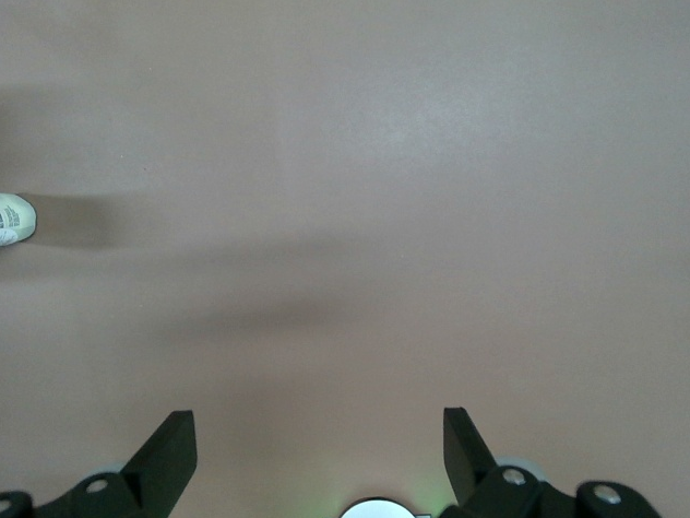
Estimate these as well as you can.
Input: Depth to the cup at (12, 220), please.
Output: ~0.59m
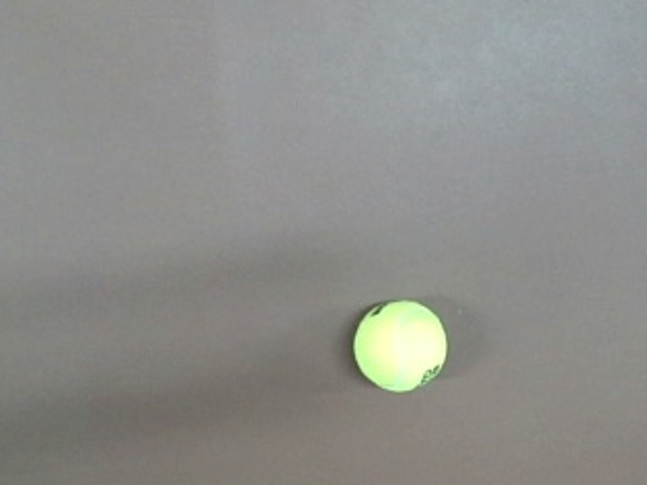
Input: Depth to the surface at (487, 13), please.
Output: ~0.58m
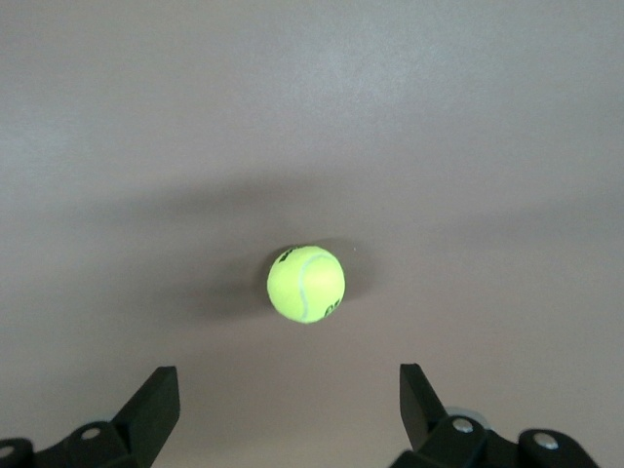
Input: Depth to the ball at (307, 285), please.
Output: ~0.33m
